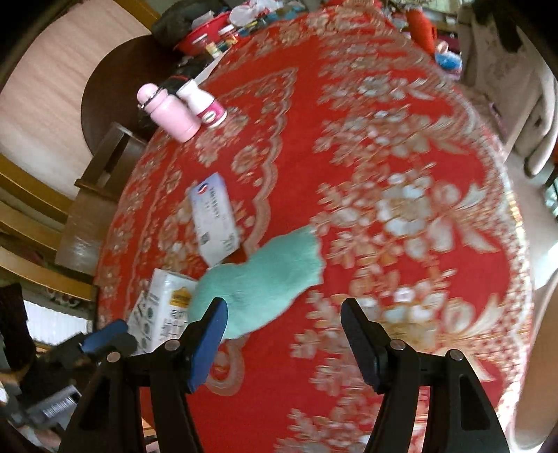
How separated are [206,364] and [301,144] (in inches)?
9.47

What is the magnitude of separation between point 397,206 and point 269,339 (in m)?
0.159

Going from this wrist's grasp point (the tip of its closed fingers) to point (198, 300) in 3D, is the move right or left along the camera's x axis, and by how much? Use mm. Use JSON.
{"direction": "left", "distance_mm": 64}

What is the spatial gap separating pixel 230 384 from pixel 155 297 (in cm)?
11.3

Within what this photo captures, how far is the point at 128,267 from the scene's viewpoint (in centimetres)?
33.8

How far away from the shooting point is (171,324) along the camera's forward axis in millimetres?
188

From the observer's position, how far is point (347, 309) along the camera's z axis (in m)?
0.103

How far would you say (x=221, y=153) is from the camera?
30.7 centimetres

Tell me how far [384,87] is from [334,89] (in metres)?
0.077

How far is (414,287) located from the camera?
13.6 centimetres

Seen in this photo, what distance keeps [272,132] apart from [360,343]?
0.916 ft

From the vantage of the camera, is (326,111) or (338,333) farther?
(326,111)

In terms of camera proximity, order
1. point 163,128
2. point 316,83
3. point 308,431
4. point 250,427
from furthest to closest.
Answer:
1. point 163,128
2. point 316,83
3. point 250,427
4. point 308,431

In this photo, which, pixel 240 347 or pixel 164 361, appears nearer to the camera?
pixel 164 361

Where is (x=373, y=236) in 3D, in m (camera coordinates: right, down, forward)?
(0.076, -0.009, 0.164)

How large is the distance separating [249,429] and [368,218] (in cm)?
22.3

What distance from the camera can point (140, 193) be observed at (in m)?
0.429

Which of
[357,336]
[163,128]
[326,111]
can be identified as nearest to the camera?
[357,336]

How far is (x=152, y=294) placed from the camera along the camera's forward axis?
186 mm

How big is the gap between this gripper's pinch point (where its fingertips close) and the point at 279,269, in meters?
0.027

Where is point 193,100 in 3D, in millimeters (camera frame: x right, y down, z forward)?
(-159, -269, 302)

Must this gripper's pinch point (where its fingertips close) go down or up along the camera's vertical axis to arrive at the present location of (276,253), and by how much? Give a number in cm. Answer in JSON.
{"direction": "up", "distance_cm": 3.3}

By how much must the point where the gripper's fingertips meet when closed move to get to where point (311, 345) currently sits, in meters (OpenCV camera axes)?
(0.023, 0.040, 0.027)

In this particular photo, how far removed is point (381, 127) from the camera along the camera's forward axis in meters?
0.195

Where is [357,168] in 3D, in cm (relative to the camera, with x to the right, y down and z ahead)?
(7.5, -7.7, 19.1)

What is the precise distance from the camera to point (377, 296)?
0.147 m
